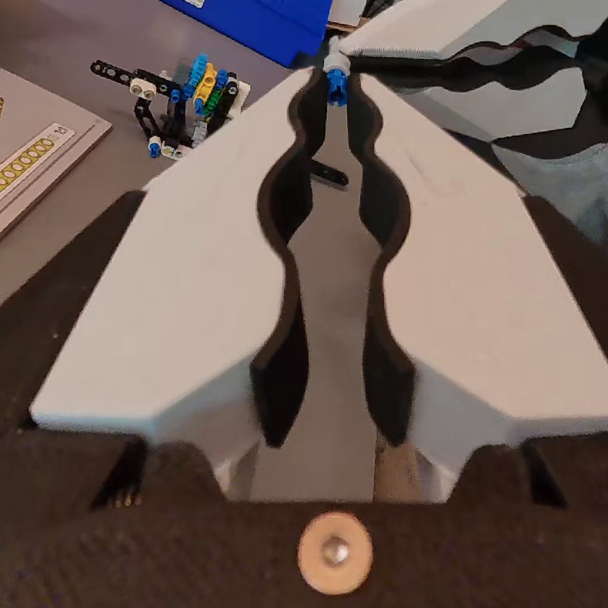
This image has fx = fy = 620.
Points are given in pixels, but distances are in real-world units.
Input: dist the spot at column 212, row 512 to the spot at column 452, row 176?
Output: It's about 59 millimetres.
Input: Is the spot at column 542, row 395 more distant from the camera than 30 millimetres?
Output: Yep.
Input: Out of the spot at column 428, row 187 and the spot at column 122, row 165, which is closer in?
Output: The spot at column 428, row 187, by the look of it.
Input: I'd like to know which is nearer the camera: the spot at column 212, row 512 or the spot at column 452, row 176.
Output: The spot at column 212, row 512 sits closer.
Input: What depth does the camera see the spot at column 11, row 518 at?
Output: Roughly 65 millimetres.
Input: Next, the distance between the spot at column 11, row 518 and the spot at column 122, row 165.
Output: Somewhere around 320 millimetres.
